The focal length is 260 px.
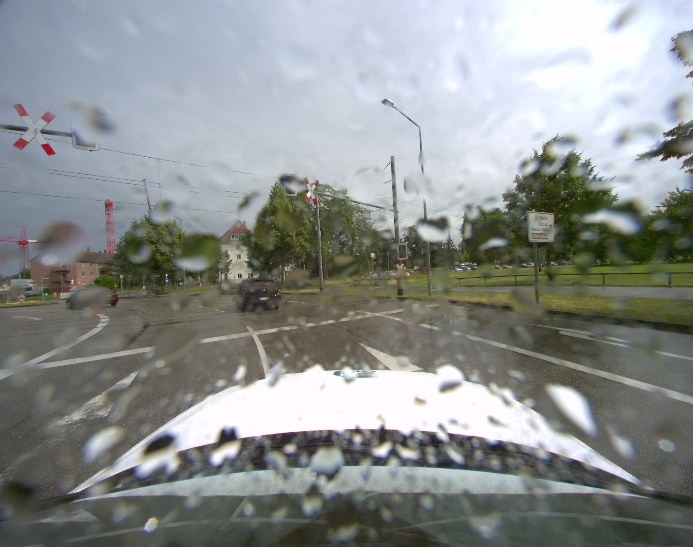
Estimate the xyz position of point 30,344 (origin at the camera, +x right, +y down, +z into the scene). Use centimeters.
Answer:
(-868, 194, 701)

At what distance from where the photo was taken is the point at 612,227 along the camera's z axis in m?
39.4

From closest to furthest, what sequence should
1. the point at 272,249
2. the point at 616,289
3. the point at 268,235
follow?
the point at 616,289 → the point at 268,235 → the point at 272,249

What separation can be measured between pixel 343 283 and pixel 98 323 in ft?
84.3

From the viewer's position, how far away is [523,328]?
638cm

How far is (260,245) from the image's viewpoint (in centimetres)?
2730

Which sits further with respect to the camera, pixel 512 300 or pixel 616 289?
pixel 616 289

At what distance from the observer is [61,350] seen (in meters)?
6.18

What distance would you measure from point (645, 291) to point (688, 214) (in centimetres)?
3517

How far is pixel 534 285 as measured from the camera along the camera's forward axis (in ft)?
54.0

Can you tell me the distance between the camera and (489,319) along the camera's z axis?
747 centimetres

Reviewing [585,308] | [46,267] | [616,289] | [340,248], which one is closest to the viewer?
[585,308]

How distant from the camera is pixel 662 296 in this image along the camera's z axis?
9621 mm

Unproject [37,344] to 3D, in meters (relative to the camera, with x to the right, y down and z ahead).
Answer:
(-8.34, 1.91, 6.88)

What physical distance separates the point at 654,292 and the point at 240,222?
80941 millimetres

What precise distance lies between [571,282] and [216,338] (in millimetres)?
18706

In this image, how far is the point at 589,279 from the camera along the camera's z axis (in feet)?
54.1

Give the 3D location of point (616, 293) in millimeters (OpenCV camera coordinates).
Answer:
(11119, 904, 10873)

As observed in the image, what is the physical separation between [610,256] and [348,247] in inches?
1581

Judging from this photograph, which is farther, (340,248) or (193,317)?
(340,248)

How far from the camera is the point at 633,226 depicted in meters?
37.5

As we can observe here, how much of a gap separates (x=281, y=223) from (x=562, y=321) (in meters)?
28.4

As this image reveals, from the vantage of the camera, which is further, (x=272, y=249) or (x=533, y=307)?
(x=272, y=249)
